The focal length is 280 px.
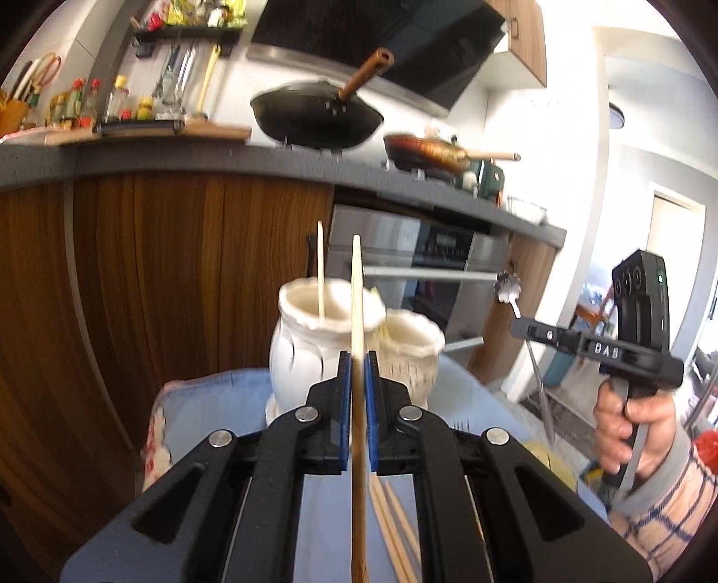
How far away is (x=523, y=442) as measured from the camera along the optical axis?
0.904 feet

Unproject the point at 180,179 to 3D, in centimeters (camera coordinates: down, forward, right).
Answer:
(-17.2, 32.9, -26.3)

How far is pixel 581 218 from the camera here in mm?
832

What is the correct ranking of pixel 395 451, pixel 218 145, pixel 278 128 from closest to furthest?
pixel 395 451, pixel 218 145, pixel 278 128

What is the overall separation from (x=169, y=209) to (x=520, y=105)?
1.545 meters

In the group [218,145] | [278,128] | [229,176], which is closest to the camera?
[218,145]

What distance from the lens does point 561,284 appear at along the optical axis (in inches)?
37.37

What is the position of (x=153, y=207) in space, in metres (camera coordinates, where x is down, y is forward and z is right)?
(-0.133, 0.324, -0.308)

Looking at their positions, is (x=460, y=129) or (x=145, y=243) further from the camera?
(x=460, y=129)

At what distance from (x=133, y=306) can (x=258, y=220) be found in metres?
0.271

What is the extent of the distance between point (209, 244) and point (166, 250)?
74mm

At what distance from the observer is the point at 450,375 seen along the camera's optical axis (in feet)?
1.334

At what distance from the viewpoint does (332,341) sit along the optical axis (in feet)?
0.622

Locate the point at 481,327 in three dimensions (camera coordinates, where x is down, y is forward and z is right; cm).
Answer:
(11.2, 85.4, 42.1)

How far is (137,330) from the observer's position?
0.377 metres

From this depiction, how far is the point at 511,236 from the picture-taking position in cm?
75.5

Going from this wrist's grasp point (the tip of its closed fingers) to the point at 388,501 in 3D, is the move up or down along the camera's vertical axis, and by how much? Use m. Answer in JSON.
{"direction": "down", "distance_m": 0.152}

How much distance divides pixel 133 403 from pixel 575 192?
161.1cm

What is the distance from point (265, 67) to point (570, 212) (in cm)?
133.0

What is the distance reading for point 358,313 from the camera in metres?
0.146

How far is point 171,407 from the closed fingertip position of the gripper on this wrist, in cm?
23.3

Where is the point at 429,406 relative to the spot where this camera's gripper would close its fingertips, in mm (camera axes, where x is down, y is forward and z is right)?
(112, 202, 97)

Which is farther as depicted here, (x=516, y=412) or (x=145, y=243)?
(x=516, y=412)

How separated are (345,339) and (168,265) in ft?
1.161

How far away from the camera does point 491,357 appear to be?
39.29 inches

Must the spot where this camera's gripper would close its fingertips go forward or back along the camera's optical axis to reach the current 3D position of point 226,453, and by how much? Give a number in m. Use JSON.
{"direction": "back", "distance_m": 0.071}

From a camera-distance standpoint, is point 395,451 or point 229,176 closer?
point 395,451
